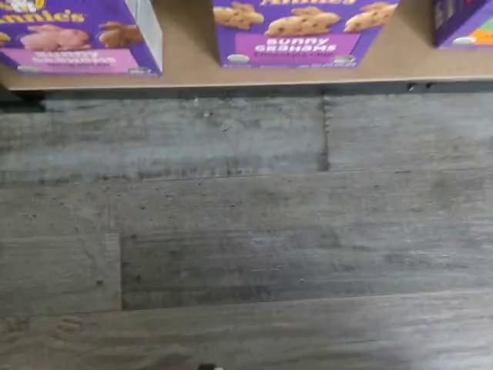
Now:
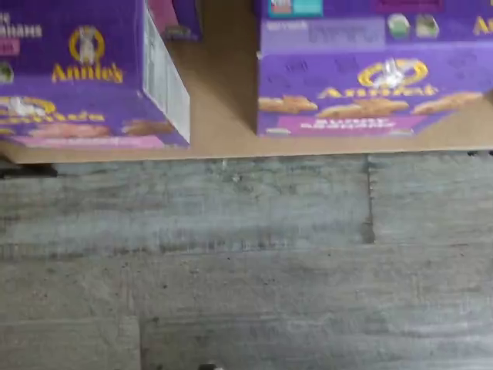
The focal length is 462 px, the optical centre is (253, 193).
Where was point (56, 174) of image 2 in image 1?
[44, 110]
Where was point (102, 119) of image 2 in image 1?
[82, 19]
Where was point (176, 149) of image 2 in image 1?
[150, 76]
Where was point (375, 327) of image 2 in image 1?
[329, 243]
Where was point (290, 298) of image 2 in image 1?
[254, 219]
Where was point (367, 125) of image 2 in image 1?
[312, 47]
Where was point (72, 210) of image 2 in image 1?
[59, 141]
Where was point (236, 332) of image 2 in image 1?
[206, 248]
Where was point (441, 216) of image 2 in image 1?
[387, 147]
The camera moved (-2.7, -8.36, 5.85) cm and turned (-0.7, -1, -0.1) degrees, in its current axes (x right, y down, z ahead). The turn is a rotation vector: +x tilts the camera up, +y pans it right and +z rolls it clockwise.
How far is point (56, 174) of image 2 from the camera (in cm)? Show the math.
Match in image 1: (44, 110)
Lens distortion: small
Without the rotation = (44, 110) rotated by (0.7, 1, 0.1) degrees = (53, 104)
Shift in y = 104 - 174 = -70 px
Pixels from centre = 104 - 193 = -89 px
Depth = (focal length * move down - pixels from centre * move ahead) / shift = (462 * (-8.36) - (-89) * 5.85) / (-70) = (-3862.32 - (-520.65)) / (-70) = -3341.67 / (-70) = 47.7 cm
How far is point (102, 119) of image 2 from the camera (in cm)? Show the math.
Match in image 1: (82, 19)
Lens distortion: small
Without the rotation = (82, 19) rotated by (0.7, 1, 0.1) degrees = (91, 13)
Shift in y = 13 - 119 = -106 px
Pixels from centre = 13 - 193 = -180 px
Depth = (focal length * move down - pixels from centre * move ahead) / shift = (462 * (-8.36) - (-180) * 5.85) / (-106) = (-3862.32 - (-1053)) / (-106) = -2809.32 / (-106) = 26.5 cm
